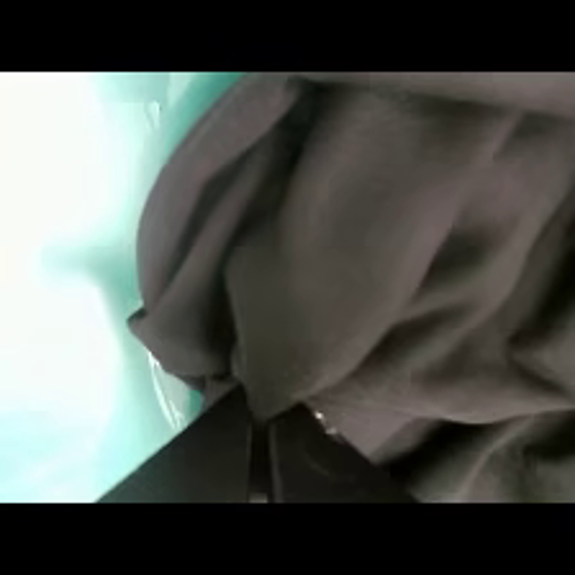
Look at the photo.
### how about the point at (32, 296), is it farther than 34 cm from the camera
no

